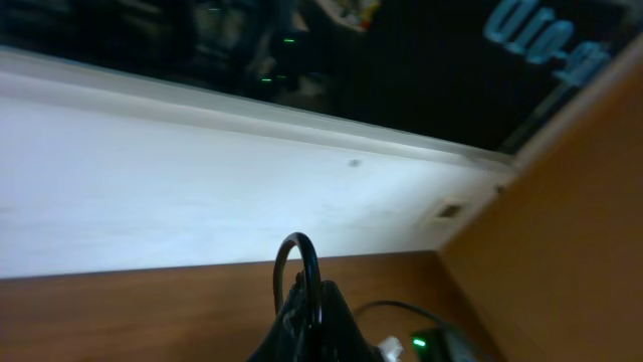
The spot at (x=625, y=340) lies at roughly 702 millimeters from the camera.
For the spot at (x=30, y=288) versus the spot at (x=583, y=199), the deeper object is the spot at (x=583, y=199).
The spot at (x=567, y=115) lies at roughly 838 millimeters from the camera.
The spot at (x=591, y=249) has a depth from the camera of 770 millimeters.
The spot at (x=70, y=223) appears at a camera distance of 501 millimeters.
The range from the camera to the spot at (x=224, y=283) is 698 millimeters.
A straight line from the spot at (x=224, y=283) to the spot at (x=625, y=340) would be 876 millimeters long.
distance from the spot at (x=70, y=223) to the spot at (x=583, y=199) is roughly 1075 millimeters
